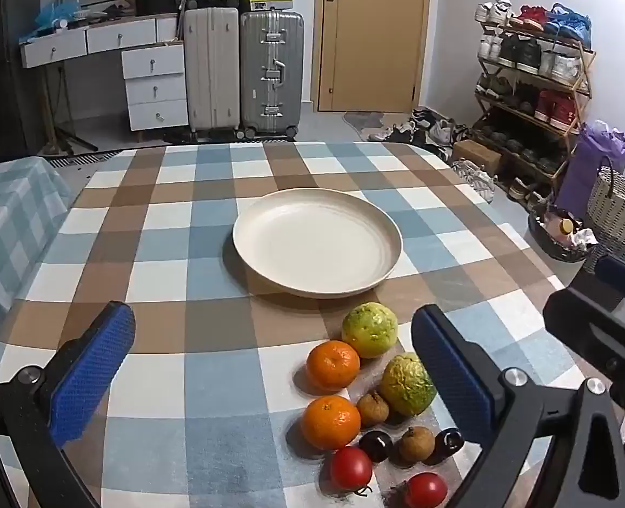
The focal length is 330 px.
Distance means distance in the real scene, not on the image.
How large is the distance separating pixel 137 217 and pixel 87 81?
2.015 m

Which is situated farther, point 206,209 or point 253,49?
point 253,49

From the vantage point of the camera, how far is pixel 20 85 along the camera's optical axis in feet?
3.776

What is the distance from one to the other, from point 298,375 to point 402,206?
0.323 metres

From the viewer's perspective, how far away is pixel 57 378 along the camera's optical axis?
6.1cm

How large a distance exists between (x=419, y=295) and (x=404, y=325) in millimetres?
49

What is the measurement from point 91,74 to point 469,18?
8.612 feet

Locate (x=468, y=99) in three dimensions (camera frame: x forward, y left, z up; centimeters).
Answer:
(197.8, -113.6, 102.9)

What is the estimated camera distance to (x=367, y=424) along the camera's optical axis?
230mm

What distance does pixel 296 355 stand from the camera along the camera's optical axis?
0.941ft

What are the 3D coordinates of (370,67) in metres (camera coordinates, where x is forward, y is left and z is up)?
(2.179, -0.467, 1.367)

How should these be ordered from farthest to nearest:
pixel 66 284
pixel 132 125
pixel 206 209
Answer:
1. pixel 132 125
2. pixel 206 209
3. pixel 66 284

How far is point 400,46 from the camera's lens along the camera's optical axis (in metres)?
2.118

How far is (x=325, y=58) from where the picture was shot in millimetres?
2056

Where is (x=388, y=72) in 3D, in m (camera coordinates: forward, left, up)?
(2.239, -0.623, 1.365)

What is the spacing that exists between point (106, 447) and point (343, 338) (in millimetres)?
214

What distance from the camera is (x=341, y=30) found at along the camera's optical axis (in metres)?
1.941

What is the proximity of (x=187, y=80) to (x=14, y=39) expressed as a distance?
1138 mm

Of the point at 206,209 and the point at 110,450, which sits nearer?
the point at 110,450

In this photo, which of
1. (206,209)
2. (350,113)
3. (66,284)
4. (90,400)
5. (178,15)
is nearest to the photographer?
(90,400)

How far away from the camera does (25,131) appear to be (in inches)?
51.45

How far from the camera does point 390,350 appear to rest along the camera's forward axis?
0.298 m

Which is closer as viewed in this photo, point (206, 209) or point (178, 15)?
point (206, 209)
